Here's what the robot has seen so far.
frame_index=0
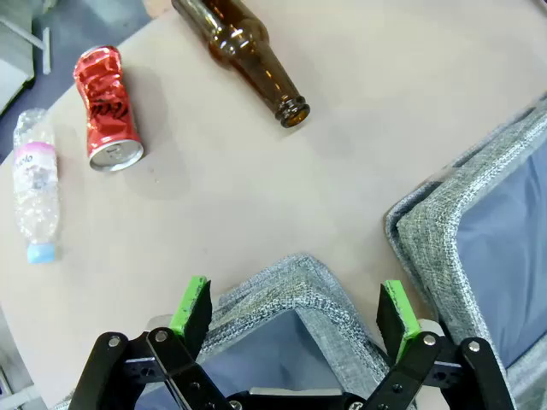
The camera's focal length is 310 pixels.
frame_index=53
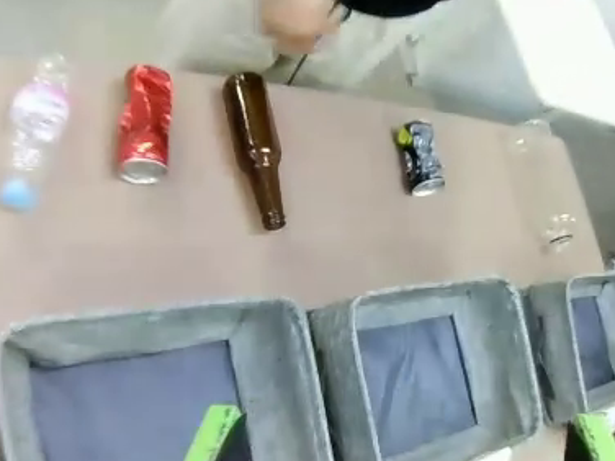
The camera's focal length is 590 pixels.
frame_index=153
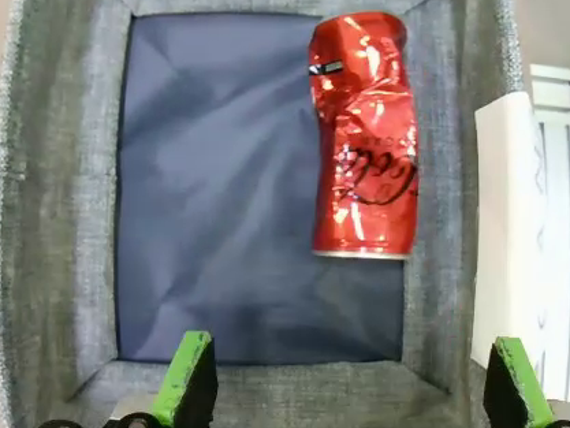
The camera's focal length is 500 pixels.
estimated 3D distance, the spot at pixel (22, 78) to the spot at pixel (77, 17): 66 mm
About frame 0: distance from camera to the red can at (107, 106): 233 mm
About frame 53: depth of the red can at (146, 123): 609 mm
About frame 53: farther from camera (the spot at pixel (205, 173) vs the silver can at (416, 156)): the silver can at (416, 156)
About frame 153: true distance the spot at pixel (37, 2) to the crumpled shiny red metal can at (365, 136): 164 mm
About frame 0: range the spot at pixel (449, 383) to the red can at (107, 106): 297 mm
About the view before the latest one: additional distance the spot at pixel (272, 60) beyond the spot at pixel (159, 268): 307 mm
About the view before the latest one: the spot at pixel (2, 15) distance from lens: 1435 mm
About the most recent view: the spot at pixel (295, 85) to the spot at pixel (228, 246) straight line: 97 mm
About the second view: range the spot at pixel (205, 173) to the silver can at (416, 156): 318 mm
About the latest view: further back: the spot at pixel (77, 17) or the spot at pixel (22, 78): the spot at pixel (77, 17)
